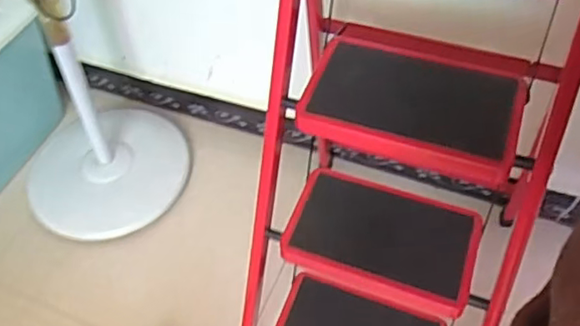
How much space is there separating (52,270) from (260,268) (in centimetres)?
49.9

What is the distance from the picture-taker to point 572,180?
1.203 metres

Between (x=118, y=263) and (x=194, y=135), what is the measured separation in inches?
14.89

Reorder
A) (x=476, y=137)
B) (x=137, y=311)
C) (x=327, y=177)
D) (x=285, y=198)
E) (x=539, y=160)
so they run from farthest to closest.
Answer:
1. (x=285, y=198)
2. (x=137, y=311)
3. (x=327, y=177)
4. (x=476, y=137)
5. (x=539, y=160)

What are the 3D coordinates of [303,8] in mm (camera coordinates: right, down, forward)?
(18, -213, 811)

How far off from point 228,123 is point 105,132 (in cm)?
30.2

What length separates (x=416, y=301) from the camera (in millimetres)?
860

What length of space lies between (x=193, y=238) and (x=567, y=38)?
84.1 cm

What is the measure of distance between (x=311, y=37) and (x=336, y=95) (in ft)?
0.344

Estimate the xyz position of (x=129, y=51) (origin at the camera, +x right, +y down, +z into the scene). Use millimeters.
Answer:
(-411, -287, 1498)

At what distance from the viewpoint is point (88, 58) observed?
1519mm

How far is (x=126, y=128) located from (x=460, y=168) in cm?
94.7

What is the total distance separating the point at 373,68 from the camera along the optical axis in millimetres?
827

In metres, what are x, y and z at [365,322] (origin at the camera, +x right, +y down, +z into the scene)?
(0.124, 0.264, 1.038)

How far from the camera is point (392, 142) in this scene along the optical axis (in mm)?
758

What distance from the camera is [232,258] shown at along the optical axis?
1303 millimetres

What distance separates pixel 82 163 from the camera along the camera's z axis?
1395 mm

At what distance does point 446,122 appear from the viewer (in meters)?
0.803

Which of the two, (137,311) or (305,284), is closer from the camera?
(305,284)

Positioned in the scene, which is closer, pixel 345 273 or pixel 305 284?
pixel 345 273

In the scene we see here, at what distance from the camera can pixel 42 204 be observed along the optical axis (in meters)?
1.340

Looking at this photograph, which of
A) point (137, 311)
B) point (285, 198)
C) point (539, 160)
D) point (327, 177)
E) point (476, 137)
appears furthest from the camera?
point (285, 198)

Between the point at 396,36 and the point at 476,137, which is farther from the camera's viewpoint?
the point at 396,36
